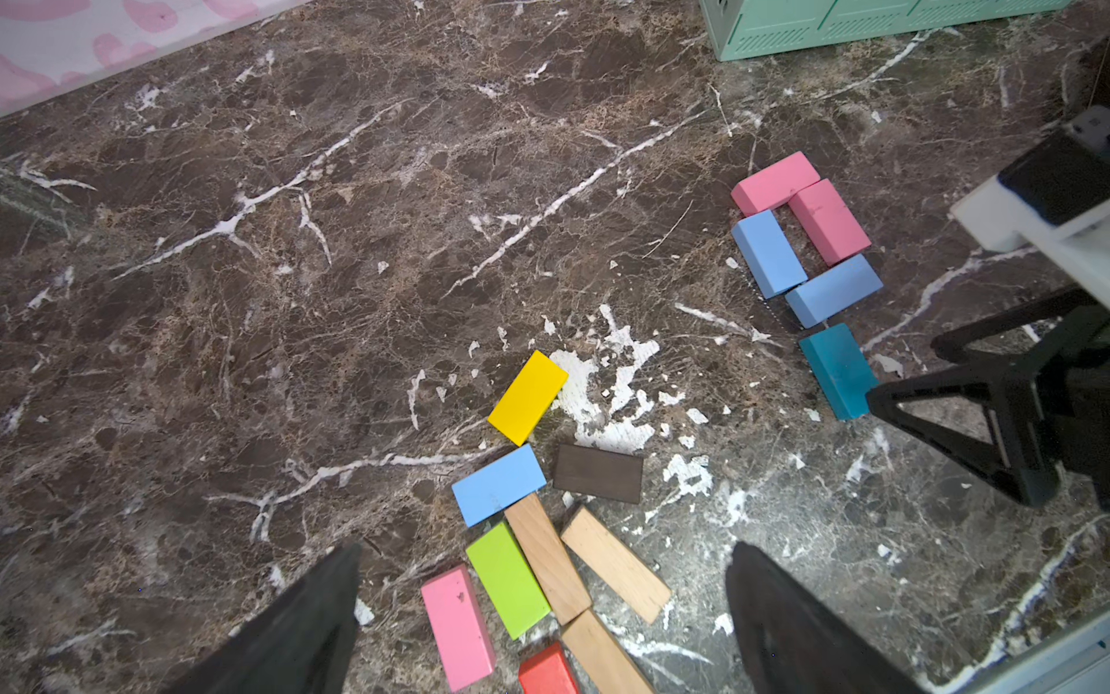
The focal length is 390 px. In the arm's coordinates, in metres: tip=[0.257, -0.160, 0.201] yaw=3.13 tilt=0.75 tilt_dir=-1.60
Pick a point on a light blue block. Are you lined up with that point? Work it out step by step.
Light blue block: pixel (510, 478)
Going straight down, the gripper lands at: (540, 502)
Gap right in the picture ≈ -0.019 m
Gap up in the picture ≈ 0.015 m
Picture right, in the arm's axes = (cos(yaw), sin(yaw)) = (cos(3.13), sin(3.13)) = (-1.000, 0.012)
Picture up, in the arm's axes = (-sin(yaw), cos(yaw)) = (-0.012, -1.000)
Move = gap right × picture right + gap up × picture up = -0.019 × (-1.000, 0.012) + 0.015 × (-0.012, -1.000) = (0.019, -0.015) m
Goal = tip + move = (0.257, -0.160) + (0.019, -0.015) = (0.276, -0.175) m
Distance to move = √(0.019² + (-0.015)²) = 0.024 m
Lined up (within 0.02 m)? 0.024 ≥ 0.02, so no
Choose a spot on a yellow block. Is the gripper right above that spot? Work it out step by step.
Yellow block: pixel (529, 396)
Going straight down, the gripper lands at: (540, 502)
Gap right in the picture ≈ -0.007 m
Gap up in the picture ≈ 0.068 m
Picture right, in the arm's axes = (cos(yaw), sin(yaw)) = (cos(3.13), sin(3.13)) = (-1.000, 0.012)
Picture up, in the arm's axes = (-sin(yaw), cos(yaw)) = (-0.012, -1.000)
Move = gap right × picture right + gap up × picture up = -0.007 × (-1.000, 0.012) + 0.068 × (-0.012, -1.000) = (0.006, -0.068) m
Goal = tip + move = (0.257, -0.160) + (0.006, -0.068) = (0.263, -0.228) m
Distance to move = √(0.006² + (-0.068)²) = 0.068 m
Lined up (within 0.02 m)? 0.068 ≥ 0.02, so no
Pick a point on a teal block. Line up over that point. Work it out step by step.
Teal block: pixel (838, 362)
Going straight down, the gripper lands at: (540, 502)
Gap right in the picture ≈ 0.217 m
Gap up in the picture ≈ 0.088 m
Picture right, in the arm's axes = (cos(yaw), sin(yaw)) = (cos(3.13), sin(3.13)) = (-1.000, 0.012)
Picture up, in the arm's axes = (-sin(yaw), cos(yaw)) = (-0.012, -1.000)
Move = gap right × picture right + gap up × picture up = 0.217 × (-1.000, 0.012) + 0.088 × (-0.012, -1.000) = (-0.218, -0.085) m
Goal = tip + move = (0.257, -0.160) + (-0.218, -0.085) = (0.039, -0.245) m
Distance to move = √((-0.218)² + (-0.085)²) = 0.234 m
Already lined up (within 0.02 m)? 0.234 ≥ 0.02, so no
